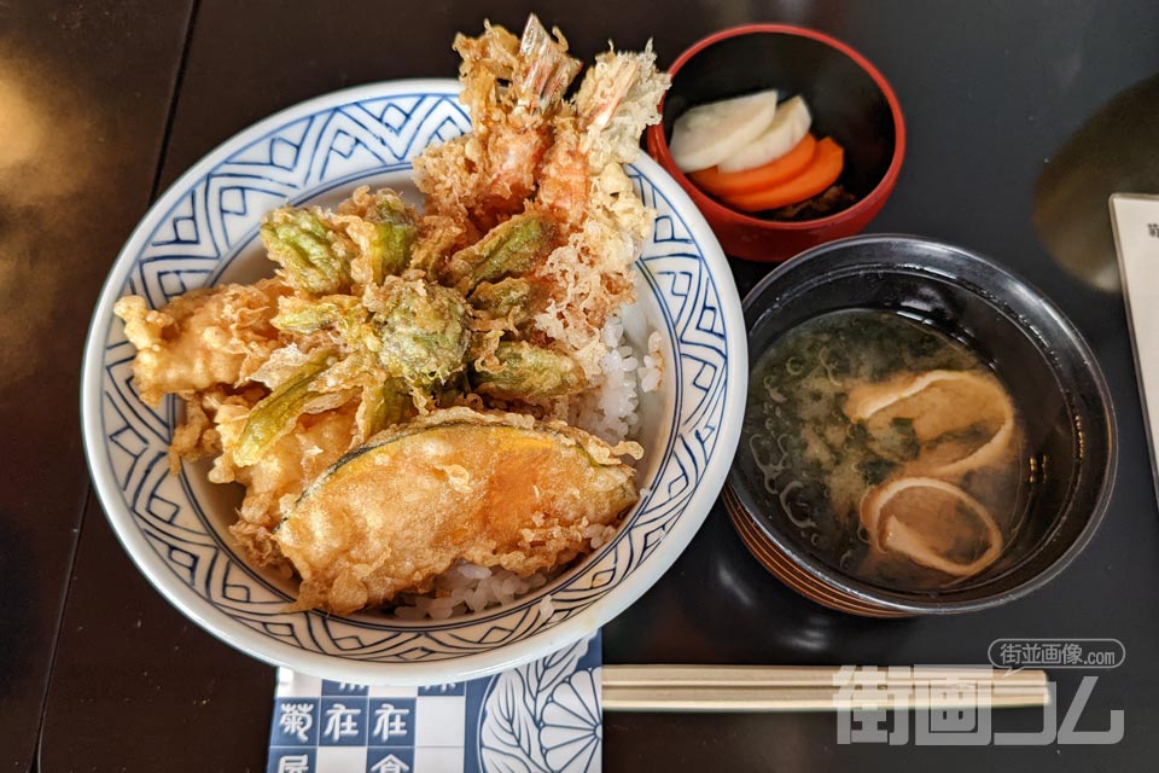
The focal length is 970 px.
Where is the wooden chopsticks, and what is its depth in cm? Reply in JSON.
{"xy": [820, 686], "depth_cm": 30.1}
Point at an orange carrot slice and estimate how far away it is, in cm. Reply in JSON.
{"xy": [757, 173], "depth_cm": 34.8}
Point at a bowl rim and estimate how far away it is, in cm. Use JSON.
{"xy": [397, 668], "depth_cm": 23.9}
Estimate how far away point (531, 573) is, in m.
0.268
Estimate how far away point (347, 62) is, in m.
0.396
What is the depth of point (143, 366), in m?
0.266
